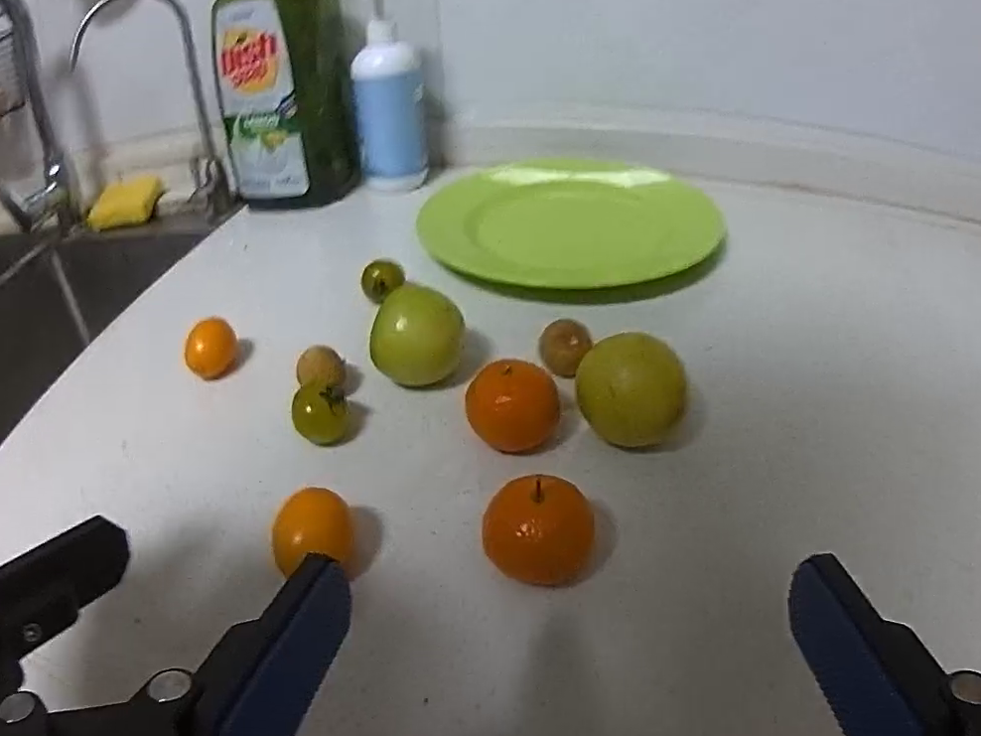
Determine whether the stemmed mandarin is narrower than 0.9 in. No.
